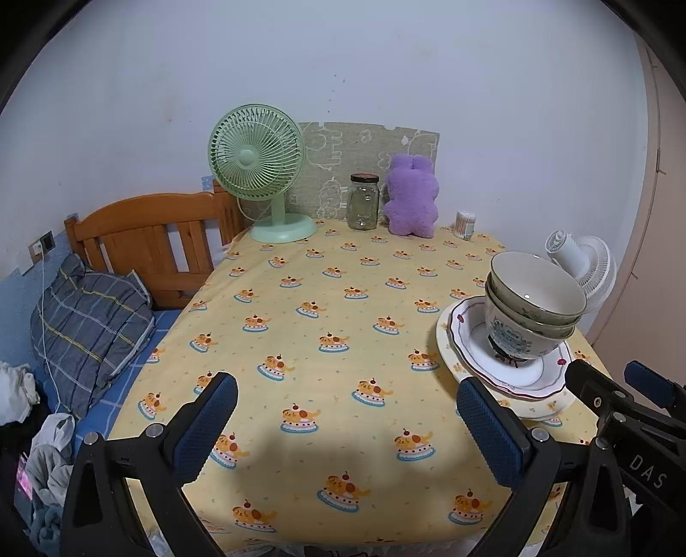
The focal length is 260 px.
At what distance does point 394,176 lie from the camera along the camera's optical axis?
610 mm

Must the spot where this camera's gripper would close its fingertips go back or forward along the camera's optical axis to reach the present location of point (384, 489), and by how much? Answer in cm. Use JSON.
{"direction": "forward", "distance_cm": 5.3}

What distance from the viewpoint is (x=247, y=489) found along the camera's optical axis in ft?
0.57

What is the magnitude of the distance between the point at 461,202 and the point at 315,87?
1.723 ft

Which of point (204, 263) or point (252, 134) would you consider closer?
point (252, 134)

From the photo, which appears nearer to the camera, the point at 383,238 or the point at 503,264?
the point at 503,264

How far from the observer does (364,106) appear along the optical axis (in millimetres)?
553

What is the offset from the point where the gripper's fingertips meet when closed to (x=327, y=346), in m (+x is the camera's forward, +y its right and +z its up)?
(0.199, -0.022, -0.025)

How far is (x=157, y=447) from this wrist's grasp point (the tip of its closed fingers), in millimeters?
95

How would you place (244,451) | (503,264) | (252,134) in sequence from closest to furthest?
(244,451)
(503,264)
(252,134)

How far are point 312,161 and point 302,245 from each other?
262 millimetres

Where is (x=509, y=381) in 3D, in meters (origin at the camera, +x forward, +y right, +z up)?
(0.250, 0.188, -0.094)

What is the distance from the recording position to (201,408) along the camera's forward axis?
76 millimetres

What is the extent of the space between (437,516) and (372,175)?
68.9 cm

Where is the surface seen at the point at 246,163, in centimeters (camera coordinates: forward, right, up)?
(44.1, -19.4, 26.7)

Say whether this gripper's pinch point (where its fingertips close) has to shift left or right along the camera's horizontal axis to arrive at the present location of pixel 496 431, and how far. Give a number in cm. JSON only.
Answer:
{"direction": "right", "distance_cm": 5.1}

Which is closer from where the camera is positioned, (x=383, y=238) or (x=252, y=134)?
(x=252, y=134)

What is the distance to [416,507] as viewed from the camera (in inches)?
6.53

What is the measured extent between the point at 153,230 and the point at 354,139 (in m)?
0.72

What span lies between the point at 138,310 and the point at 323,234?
69.4 cm

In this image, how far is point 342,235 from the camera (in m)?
0.63

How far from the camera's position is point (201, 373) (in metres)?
0.28

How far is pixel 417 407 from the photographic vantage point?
25.6 centimetres

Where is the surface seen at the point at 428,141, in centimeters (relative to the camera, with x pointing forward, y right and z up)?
(60.0, 22.6, 43.1)

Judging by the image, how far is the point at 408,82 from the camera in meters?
0.51

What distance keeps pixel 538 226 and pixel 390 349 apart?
790 millimetres

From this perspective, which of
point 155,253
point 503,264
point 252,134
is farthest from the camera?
point 155,253
